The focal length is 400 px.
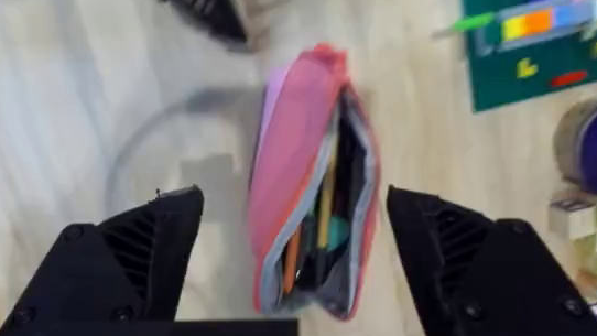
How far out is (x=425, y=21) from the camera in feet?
1.256

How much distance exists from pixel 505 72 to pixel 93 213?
0.419 metres

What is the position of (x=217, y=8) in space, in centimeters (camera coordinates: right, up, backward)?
(-5.2, 10.3, -25.9)

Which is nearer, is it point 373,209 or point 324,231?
point 373,209

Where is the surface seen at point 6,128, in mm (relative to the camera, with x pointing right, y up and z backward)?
(-257, 35, -350)

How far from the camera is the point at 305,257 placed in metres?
0.375

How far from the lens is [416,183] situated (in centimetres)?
41.3

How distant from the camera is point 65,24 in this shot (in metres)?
0.341

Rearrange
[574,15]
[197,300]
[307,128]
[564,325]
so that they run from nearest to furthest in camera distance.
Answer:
[564,325] < [307,128] < [574,15] < [197,300]

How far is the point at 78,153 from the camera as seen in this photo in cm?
36.2

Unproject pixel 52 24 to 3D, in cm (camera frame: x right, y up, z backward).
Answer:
(-20.9, 12.2, -34.0)

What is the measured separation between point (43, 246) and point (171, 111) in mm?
175

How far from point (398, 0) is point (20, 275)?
17.21 inches

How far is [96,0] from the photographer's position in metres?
0.341

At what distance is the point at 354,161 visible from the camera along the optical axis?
0.319 meters

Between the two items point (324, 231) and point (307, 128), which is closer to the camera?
point (307, 128)

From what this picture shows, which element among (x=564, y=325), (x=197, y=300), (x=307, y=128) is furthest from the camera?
(x=197, y=300)

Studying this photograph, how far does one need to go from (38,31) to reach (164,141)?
0.137 m

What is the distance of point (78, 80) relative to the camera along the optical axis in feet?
1.151

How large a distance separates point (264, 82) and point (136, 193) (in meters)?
0.159

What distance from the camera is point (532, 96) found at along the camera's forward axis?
1.345ft

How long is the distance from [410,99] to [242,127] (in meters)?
0.165

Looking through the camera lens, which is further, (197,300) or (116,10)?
(197,300)
